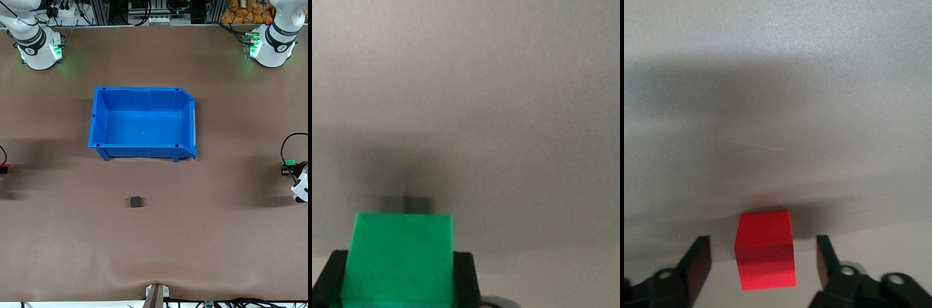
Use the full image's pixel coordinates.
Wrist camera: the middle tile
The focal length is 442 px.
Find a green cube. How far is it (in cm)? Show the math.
Position in the image: (401, 283)
Edge pixels: (343, 284), (453, 284)
Apparent size = 453 − 343 = 110 px
Actual size ≈ 3.4 cm
Distance from the camera = focal length × actual size ÷ apparent size = 442 × 3.4 ÷ 110 = 13.7 cm
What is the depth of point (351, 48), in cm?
13.3
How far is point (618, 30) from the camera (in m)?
0.122
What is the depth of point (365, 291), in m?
0.133
